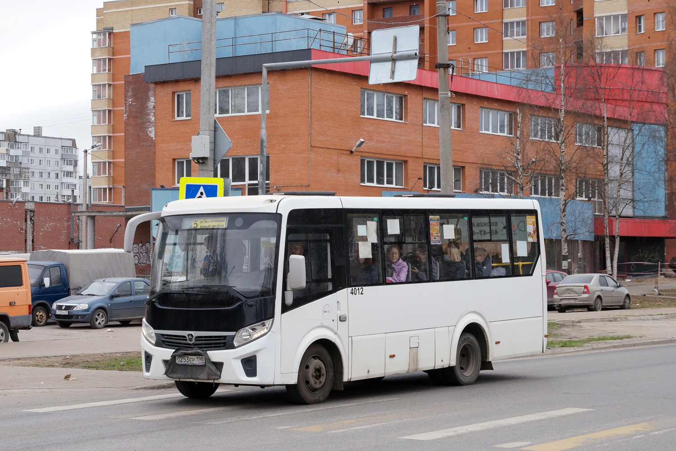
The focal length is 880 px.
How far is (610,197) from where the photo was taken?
49312mm

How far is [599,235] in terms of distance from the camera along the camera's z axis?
179 feet

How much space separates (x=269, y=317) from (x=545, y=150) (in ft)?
112

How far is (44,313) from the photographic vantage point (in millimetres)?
28219

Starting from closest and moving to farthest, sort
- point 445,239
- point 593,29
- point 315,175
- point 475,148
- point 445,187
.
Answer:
point 445,239 < point 445,187 < point 315,175 < point 475,148 < point 593,29

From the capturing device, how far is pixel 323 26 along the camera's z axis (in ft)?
160

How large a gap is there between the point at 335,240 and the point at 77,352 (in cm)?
919

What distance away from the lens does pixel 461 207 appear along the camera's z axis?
13062 millimetres

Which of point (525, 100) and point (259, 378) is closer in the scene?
point (259, 378)

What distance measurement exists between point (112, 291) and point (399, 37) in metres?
13.9

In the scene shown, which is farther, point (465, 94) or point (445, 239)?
point (465, 94)

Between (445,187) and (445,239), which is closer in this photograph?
(445,239)

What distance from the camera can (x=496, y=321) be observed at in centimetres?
1345

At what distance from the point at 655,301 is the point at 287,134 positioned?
17.7 meters

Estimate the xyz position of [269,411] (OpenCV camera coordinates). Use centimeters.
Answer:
(-80, 219, 1032)

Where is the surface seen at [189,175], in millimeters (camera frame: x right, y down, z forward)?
(-7268, -2430, 42719)

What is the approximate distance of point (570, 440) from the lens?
325 inches

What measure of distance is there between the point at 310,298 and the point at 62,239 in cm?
5374

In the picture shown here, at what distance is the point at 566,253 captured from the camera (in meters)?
41.2

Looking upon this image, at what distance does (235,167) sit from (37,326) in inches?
624

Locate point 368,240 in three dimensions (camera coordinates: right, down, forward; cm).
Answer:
(41, 20, 1164)

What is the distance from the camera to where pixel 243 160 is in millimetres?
41344

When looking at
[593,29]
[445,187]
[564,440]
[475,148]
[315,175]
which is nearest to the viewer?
[564,440]
